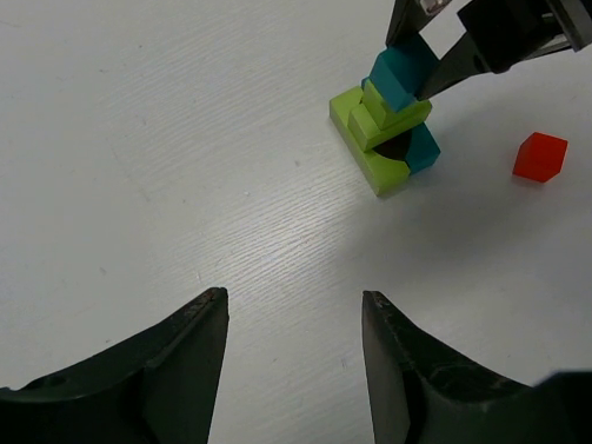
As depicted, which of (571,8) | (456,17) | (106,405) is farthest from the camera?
(456,17)

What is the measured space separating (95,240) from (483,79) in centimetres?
32.4

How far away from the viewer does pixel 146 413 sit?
0.260 ft

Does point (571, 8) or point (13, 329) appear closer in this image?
point (571, 8)

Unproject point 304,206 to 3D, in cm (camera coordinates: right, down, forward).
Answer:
(0.6, -1.1, 34.9)

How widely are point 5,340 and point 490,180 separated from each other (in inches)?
15.01

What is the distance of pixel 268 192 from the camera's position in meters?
0.353

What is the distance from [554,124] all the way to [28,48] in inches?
16.87

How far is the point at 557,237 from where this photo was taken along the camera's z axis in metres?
0.329

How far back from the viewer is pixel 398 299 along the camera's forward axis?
328 millimetres

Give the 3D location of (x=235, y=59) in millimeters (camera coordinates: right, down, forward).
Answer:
(-48, -130, 380)

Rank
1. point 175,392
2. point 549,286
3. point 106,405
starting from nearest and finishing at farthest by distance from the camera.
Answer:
point 106,405 → point 175,392 → point 549,286

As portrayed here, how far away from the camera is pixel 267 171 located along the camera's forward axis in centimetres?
35.7

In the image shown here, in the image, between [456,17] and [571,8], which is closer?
[571,8]

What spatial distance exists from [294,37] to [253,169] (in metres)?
0.115

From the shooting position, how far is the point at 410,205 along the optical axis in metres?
0.343

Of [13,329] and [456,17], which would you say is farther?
[456,17]

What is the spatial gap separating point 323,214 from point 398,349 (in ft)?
0.842

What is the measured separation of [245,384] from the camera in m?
0.323

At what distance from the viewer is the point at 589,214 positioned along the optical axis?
13.04 inches

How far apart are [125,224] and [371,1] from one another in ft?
0.868

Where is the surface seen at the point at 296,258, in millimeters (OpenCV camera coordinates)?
(0, 27, 341)

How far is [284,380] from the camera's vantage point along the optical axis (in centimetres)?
32.2
